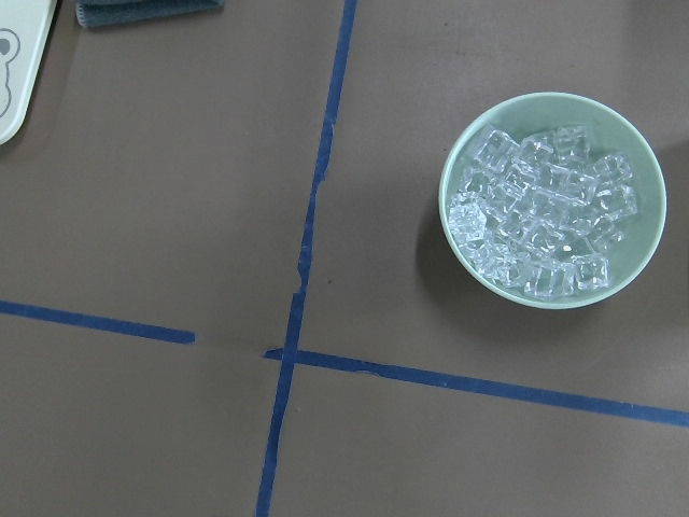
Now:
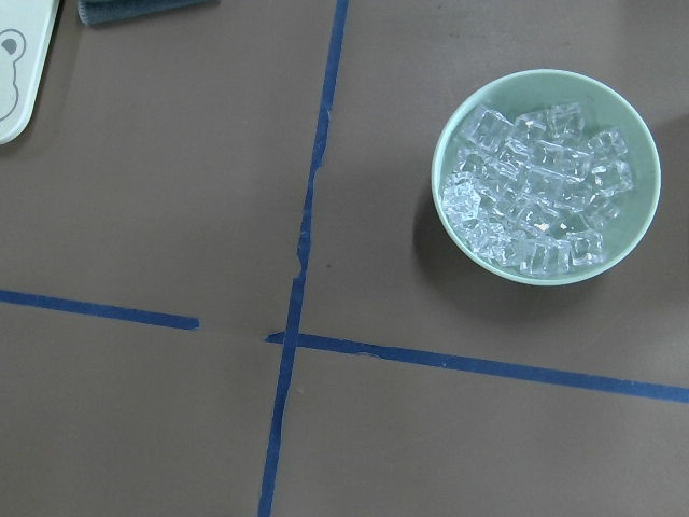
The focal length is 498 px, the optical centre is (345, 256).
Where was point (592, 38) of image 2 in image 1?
[597, 61]
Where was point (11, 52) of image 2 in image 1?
[4, 52]
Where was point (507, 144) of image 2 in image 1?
[514, 165]
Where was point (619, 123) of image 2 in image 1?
[625, 148]
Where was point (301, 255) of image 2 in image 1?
[302, 270]
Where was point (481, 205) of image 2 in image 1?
[486, 225]
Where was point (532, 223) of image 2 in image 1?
[537, 245]
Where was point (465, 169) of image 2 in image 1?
[471, 189]
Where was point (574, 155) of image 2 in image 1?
[580, 178]
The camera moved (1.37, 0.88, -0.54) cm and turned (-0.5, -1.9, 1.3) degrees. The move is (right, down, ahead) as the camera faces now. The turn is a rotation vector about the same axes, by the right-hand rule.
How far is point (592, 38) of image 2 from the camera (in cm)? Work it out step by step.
Same point in image 1: (597, 61)
Lens distortion: small
Corrected for the turn = (597, 61) rotated by (0.5, 1.9, -1.3) degrees = (614, 47)
Parallax in x = 614 - 592 = 22 px
Pixels from centre = 614 - 345 = 269 px
Depth = (focal length * move right - pixels from centre * move ahead) / parallax = (498 * 1.37 - 269 * (-0.54)) / 22 = (682.26 - (-145.26)) / 22 = 827.52 / 22 = 37.6 cm
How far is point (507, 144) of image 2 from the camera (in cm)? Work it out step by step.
Same point in image 1: (514, 165)
Lens distortion: small
Corrected for the turn = (514, 165) rotated by (0.5, 1.9, -1.3) degrees = (531, 155)
Parallax in x = 531 - 507 = 24 px
Pixels from centre = 531 - 345 = 186 px
Depth = (focal length * move right - pixels from centre * move ahead) / parallax = (498 * 1.37 - 186 * (-0.54)) / 24 = (682.26 - (-100.44)) / 24 = 782.7 / 24 = 32.6 cm
